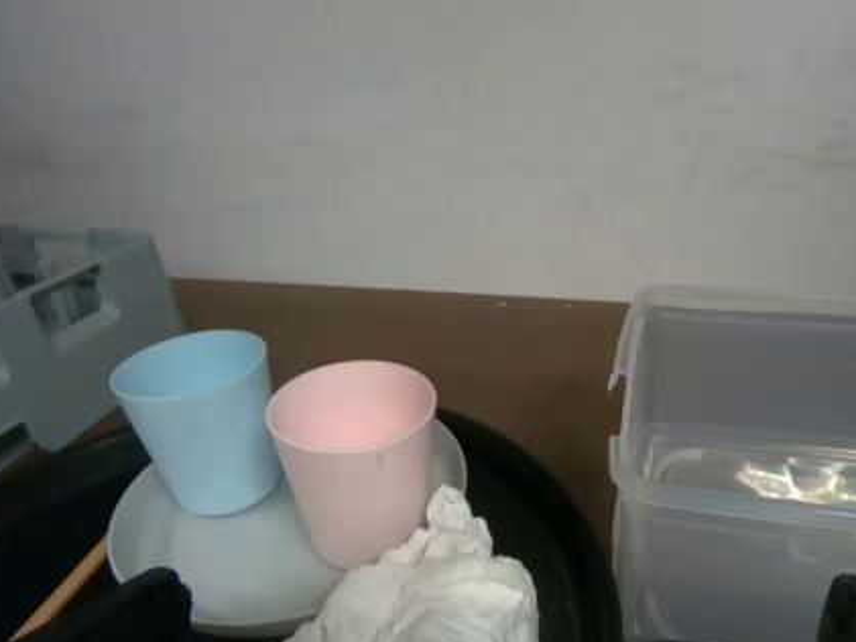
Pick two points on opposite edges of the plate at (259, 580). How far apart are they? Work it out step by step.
Actual size ≈ 10.9 cm
Edge pixels: (109, 542), (327, 565)
Size in the image = sqrt((327 - 109)^2 + (565 - 542)^2) = 219 px
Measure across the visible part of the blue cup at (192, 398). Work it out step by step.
Actual size ≈ 10.0 cm
Edge pixels: (184, 336), (207, 515)
Size in the image = sqrt((207 - 184)^2 + (515 - 336)^2) = 180 px
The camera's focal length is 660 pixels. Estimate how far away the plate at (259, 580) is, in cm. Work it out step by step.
Distance from the camera = focal length * actual size / size in the image = 660 * 10.9 / 219 = 32.8 cm
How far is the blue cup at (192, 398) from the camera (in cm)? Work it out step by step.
Distance from the camera = focal length * actual size / size in the image = 660 * 10.0 / 180 = 36.7 cm
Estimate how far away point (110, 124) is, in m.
0.650
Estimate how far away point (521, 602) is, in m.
0.258
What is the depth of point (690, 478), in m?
0.380
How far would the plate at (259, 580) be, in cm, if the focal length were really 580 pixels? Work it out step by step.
Distance from the camera = focal length * actual size / size in the image = 580 * 10.9 / 219 = 28.9 cm
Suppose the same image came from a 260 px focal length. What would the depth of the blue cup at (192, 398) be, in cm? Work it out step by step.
Distance from the camera = focal length * actual size / size in the image = 260 * 10.0 / 180 = 14.4 cm
